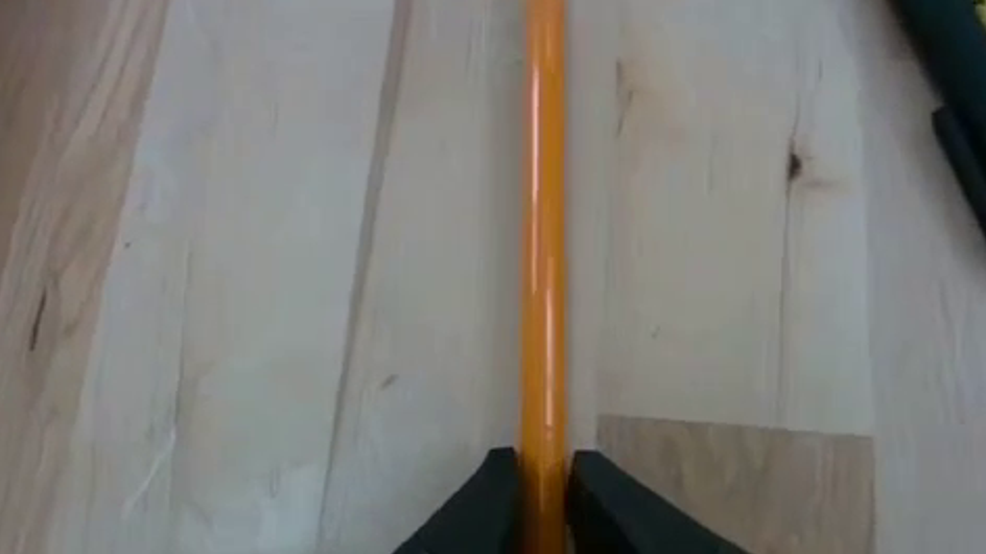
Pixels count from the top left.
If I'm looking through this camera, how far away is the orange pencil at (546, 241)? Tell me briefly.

0.090m.

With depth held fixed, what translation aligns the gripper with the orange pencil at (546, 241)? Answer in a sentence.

Go 0.003m left and 0.041m up.

